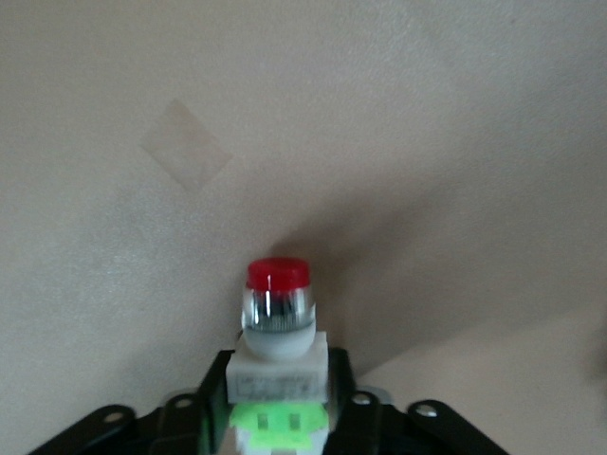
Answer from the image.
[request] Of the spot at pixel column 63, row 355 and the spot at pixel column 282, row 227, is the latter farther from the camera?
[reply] No.
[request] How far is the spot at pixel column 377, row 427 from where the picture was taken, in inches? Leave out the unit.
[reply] 4.0
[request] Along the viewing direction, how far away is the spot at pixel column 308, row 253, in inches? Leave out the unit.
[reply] 5.8
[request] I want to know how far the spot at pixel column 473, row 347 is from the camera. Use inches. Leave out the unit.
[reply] 6.0
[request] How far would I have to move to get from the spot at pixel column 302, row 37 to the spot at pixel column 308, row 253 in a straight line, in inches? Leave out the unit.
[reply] 3.1
